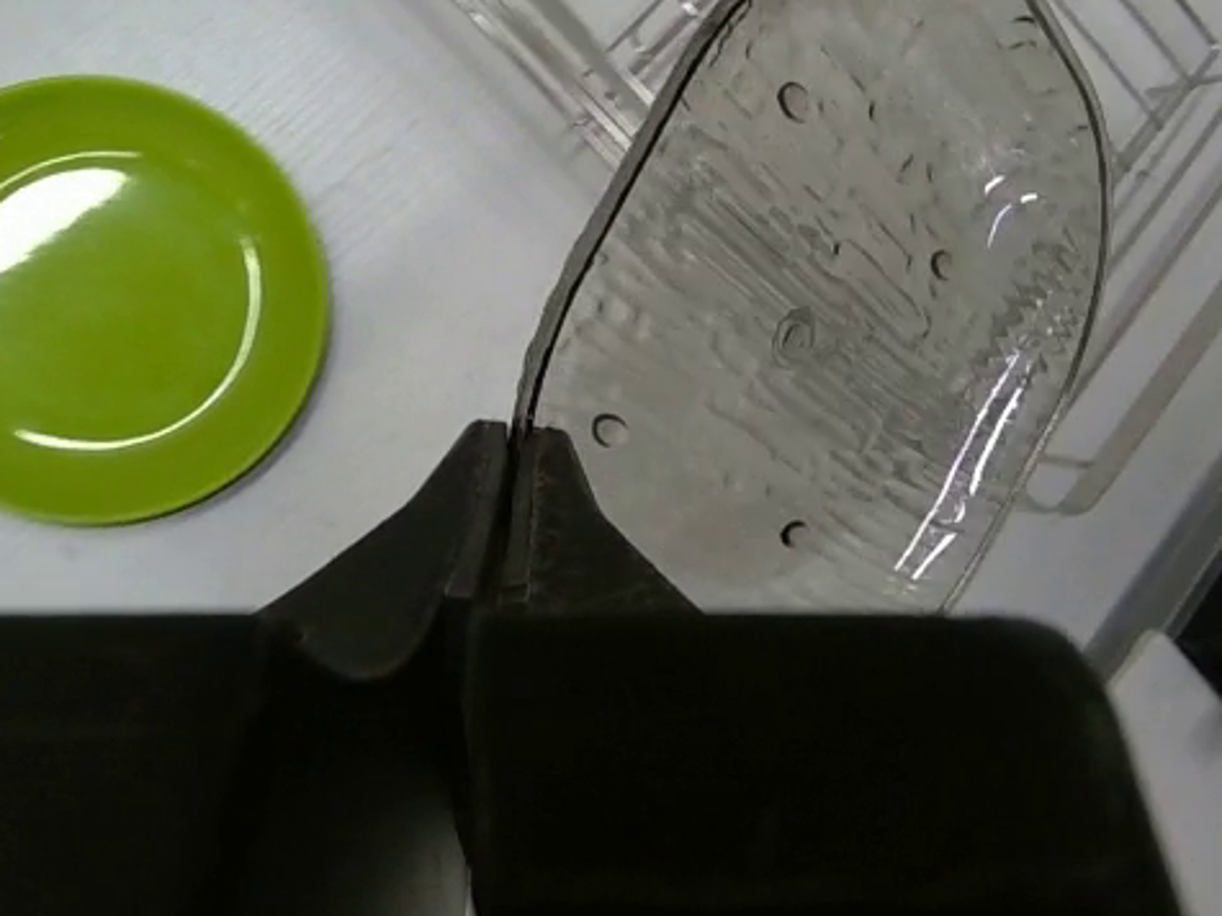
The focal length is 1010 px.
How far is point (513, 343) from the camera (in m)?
0.401
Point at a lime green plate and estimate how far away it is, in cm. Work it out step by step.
Pixel: (86, 281)
Endpoints: (84, 78), (84, 523)
Size in the image = 523 - 78 = 445 px
True size ≈ 15.1 cm
Depth = focal length × true size / size in the image = 1010 × 15.1 / 445 = 34.3 cm
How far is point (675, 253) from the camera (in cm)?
16.3
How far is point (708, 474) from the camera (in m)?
0.183
